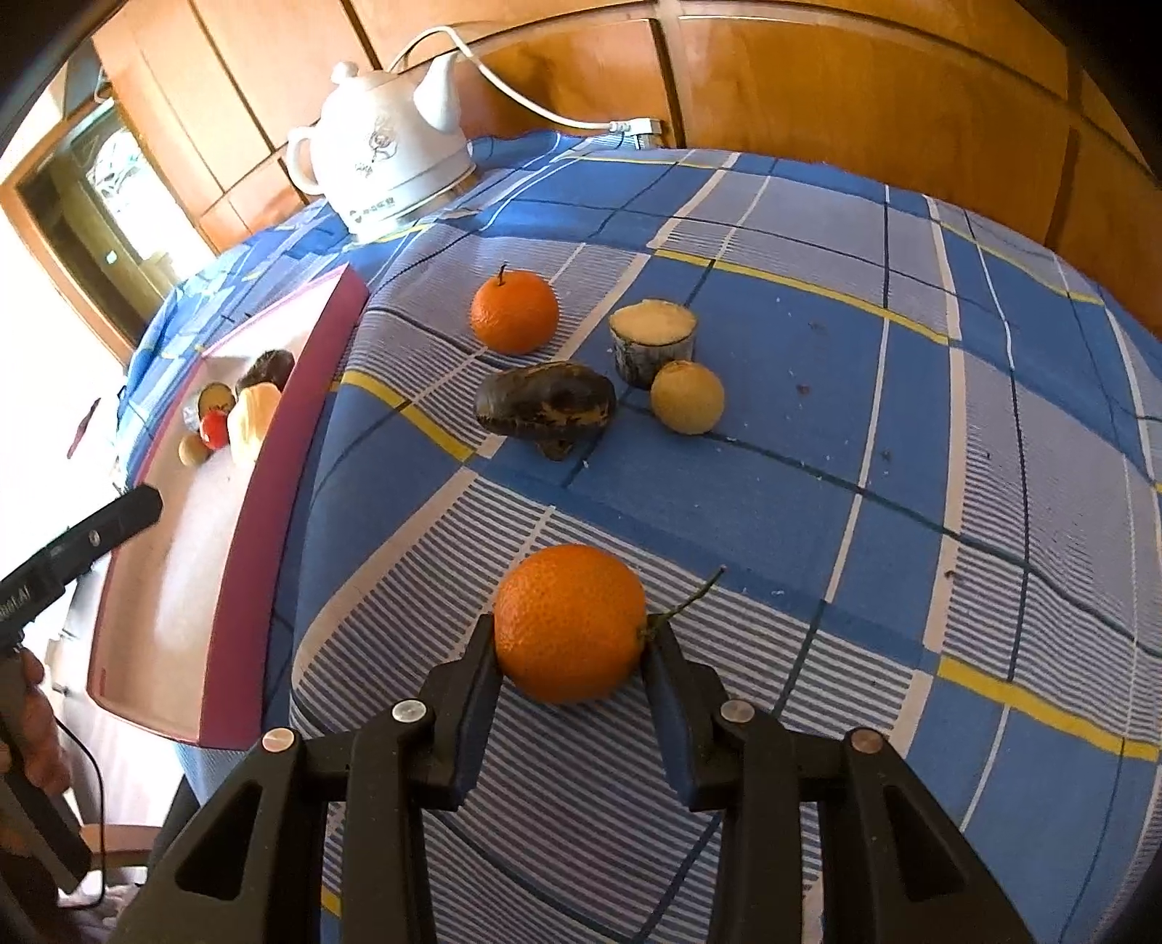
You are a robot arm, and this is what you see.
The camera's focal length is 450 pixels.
Q: What gripper opening do I need for the orange?
A: 38 mm.
Q: Can u tell how long the dark fruit at pixel (545, 409) is
A: 42 mm.
Q: If I'm looking through this camera, how far away is the tan fruit at pixel (688, 399)?
A: 142 mm.
Q: Report the point-to-point distance between the dark fruit at pixel (545, 409) and the blue checked cloth at pixel (872, 472).
A: 116 mm.
Q: the depth at the orange?
A: 97 mm.
